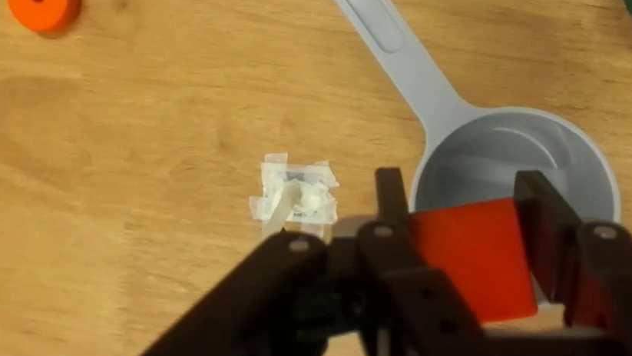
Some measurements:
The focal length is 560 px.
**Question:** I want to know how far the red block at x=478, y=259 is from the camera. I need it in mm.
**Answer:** Estimated at 148 millimetres.

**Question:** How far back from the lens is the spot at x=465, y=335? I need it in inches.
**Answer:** Somewhere near 3.4 inches.

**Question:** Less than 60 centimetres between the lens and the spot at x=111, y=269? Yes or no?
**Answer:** yes

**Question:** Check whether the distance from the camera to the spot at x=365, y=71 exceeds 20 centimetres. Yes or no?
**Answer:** yes

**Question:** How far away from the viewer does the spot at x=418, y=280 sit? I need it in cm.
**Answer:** Around 10.1 centimetres.

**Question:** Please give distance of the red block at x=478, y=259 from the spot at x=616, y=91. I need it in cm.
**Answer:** Roughly 17.2 centimetres.

